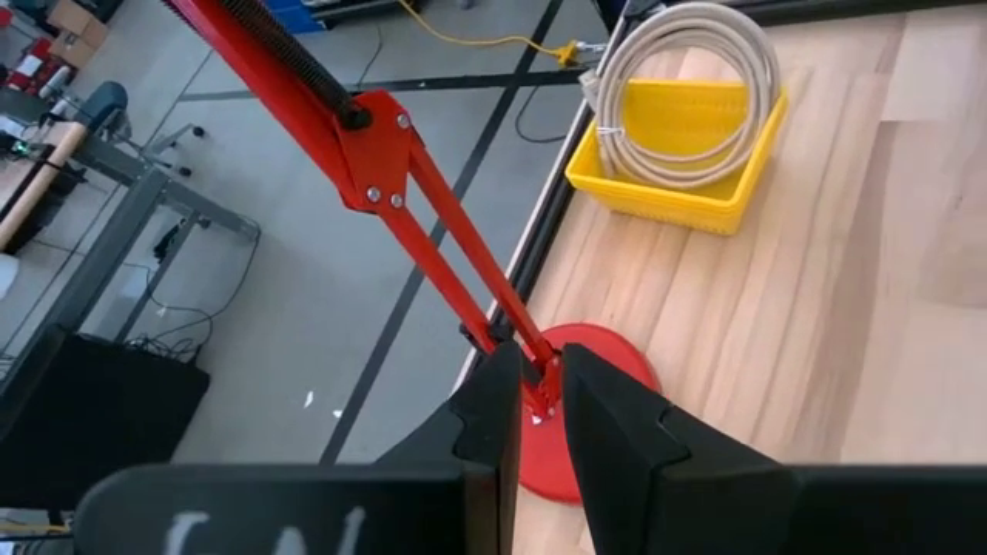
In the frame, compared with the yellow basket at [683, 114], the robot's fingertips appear lower.
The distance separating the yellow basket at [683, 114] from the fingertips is 410 mm.
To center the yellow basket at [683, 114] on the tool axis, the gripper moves 156 mm right and 44 mm up.
